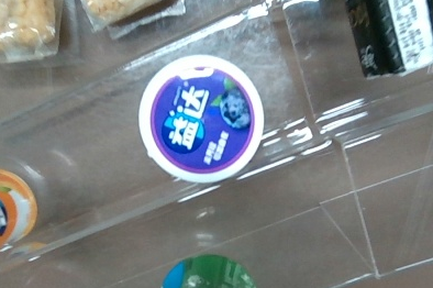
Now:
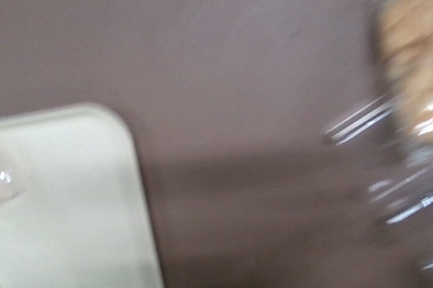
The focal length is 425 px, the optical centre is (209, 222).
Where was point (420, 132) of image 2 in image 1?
out of view
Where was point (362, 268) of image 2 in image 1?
out of view
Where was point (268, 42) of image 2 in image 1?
out of view
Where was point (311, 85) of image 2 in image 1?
out of view
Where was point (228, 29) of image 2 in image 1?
out of view
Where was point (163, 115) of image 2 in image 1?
out of view
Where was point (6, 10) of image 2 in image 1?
out of view
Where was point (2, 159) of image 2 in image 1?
out of view
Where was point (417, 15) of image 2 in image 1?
out of view
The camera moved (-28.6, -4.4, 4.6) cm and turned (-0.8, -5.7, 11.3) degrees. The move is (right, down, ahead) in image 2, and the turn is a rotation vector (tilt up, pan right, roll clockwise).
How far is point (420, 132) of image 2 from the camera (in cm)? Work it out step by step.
Same point in image 1: out of view, so can't triangulate
Depth by eye: about 25.8 cm
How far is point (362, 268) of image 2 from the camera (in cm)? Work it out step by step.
Same point in image 1: out of view, so can't triangulate
Depth by eye: about 34.7 cm
